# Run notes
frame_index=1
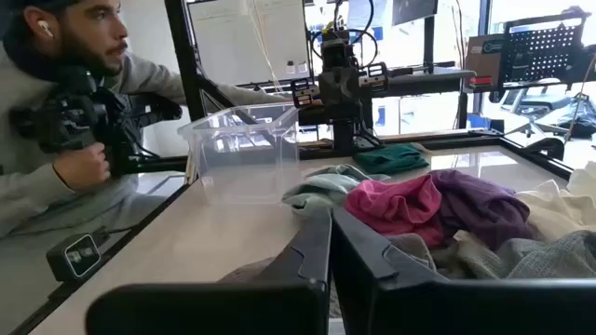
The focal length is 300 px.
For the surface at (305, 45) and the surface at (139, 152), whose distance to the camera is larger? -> the surface at (305, 45)
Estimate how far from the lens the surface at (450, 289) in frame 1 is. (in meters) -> 0.035 m
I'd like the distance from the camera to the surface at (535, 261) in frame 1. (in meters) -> 0.245 m
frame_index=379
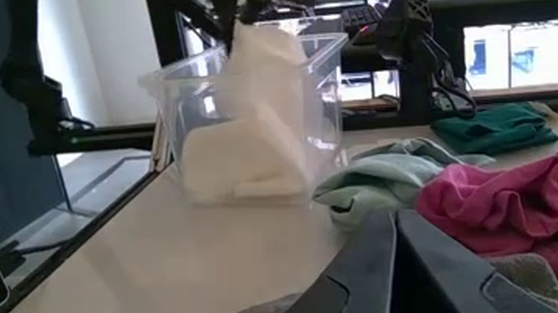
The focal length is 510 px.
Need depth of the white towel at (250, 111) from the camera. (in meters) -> 0.536 m
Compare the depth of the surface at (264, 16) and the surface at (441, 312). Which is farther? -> the surface at (264, 16)
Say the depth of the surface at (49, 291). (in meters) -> 0.467 m
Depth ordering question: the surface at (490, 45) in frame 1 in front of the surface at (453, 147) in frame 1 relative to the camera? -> no
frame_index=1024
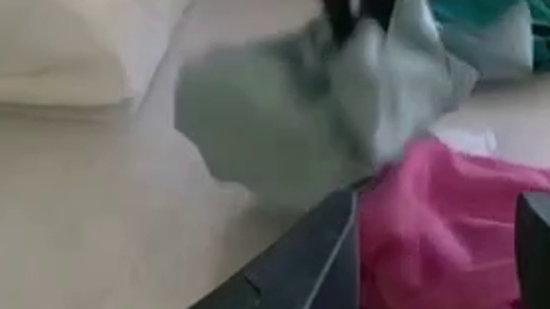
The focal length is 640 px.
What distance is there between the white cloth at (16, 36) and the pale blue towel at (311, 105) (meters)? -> 0.206 m
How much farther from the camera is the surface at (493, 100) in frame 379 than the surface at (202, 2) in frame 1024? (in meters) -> 0.227 m
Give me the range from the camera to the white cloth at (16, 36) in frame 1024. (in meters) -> 0.389 m
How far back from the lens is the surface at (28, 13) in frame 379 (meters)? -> 0.798 m
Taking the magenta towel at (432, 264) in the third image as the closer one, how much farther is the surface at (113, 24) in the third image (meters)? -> 0.142 m
